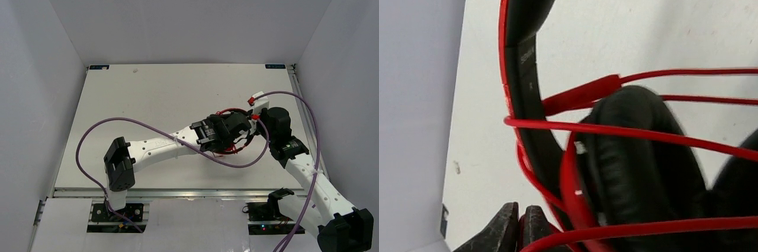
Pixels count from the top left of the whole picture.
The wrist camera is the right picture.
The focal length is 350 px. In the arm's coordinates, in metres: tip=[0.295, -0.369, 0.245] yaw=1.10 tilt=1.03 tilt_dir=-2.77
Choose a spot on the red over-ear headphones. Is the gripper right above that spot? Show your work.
Red over-ear headphones: at (639, 178)
Where the gripper would land: (746, 145)
Offset right in the picture ≈ 0.038 m, ignoring height (the point only appears left of the landing spot because of the viewpoint)
Offset up in the picture ≈ 0.018 m, ignoring height (the point only appears below the landing spot because of the viewpoint)
Picture right, in the arm's axes = (cos(yaw), sin(yaw)) = (cos(1.10), sin(1.10)) = (0.454, 0.891)
Picture up, in the arm's axes = (-sin(yaw), cos(yaw)) = (-0.891, 0.454)
Move = offset right * picture right + offset up * picture up = 0.038 * (0.454, 0.891) + 0.018 * (-0.891, 0.454) = (0.001, 0.042) m
Target = tip + move = (0.295, -0.369) + (0.001, 0.042) = (0.296, -0.327) m
Length of the move = sqrt(0.001^2 + 0.042^2) = 0.042 m
Lined up (within 0.02 m)? 0.042 >= 0.02, so no
